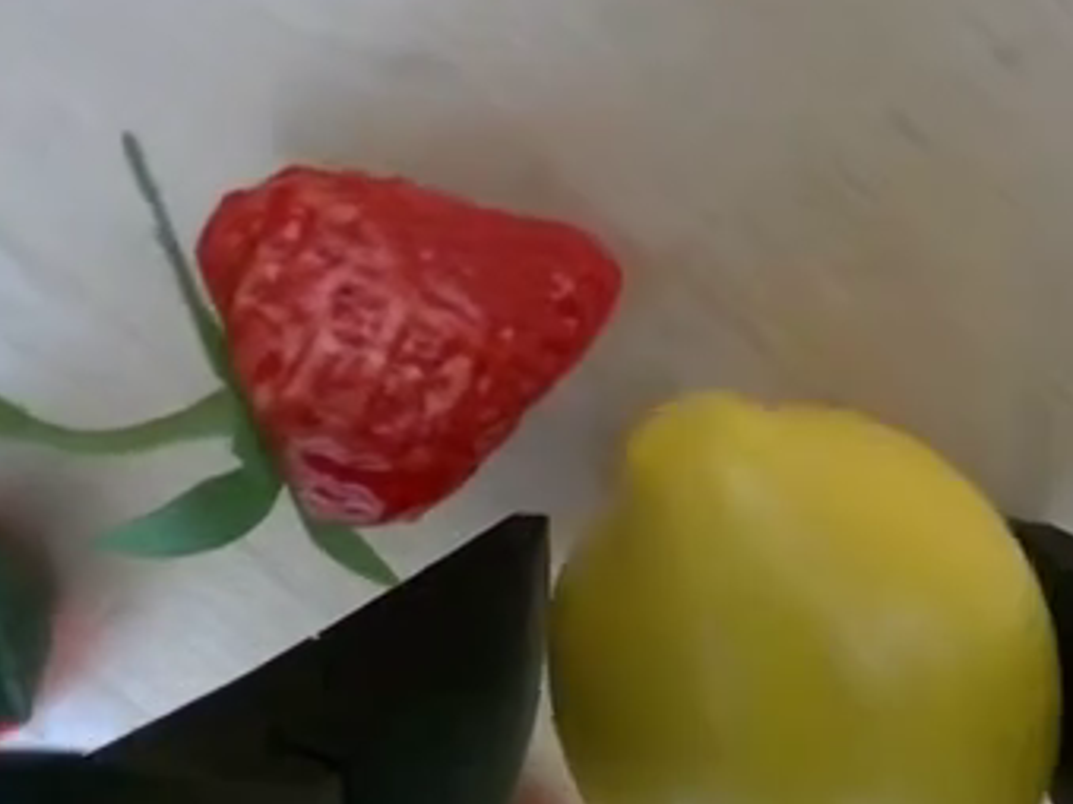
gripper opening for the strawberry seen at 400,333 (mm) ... 31
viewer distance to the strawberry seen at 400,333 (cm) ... 8.2
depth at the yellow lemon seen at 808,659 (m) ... 0.076
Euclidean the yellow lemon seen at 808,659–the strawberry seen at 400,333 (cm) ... 4.1
